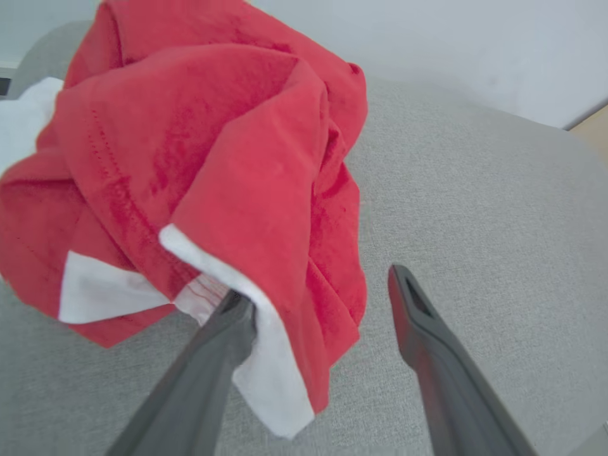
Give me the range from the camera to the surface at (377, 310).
0.220 m from the camera.
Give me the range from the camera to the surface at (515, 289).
0.268 m from the camera.
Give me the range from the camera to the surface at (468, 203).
0.304 m from the camera.
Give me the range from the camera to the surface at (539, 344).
0.246 m from the camera.
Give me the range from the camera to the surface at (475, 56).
0.587 m from the camera.
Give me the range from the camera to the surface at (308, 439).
0.170 m from the camera.
